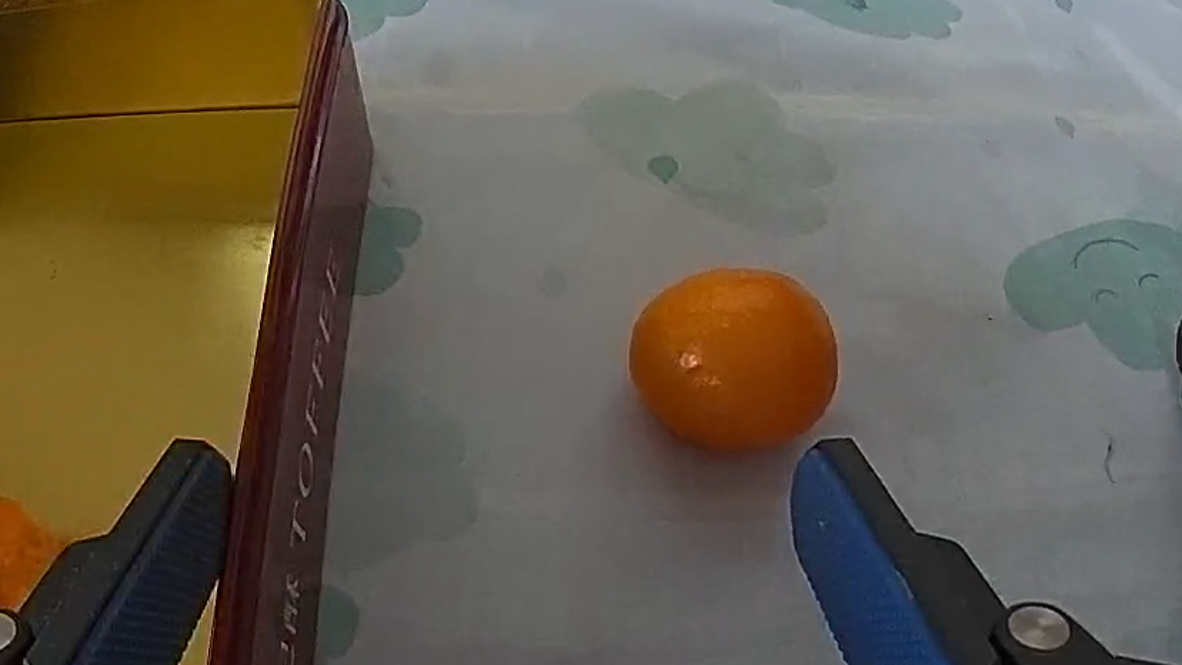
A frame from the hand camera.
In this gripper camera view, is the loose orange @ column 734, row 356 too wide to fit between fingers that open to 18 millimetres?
yes

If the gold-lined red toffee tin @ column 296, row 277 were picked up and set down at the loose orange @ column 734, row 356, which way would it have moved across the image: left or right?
right

